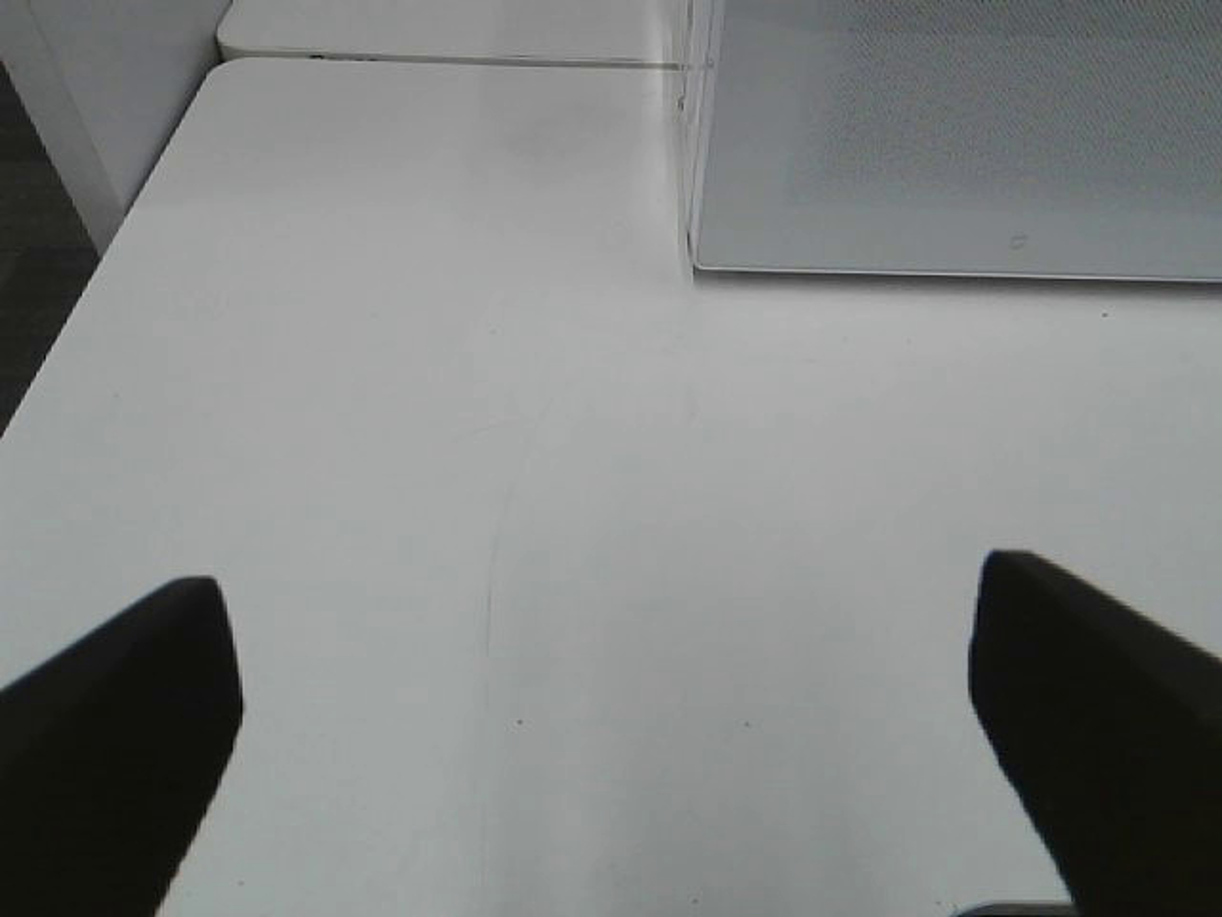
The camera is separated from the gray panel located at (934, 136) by 47 centimeters.
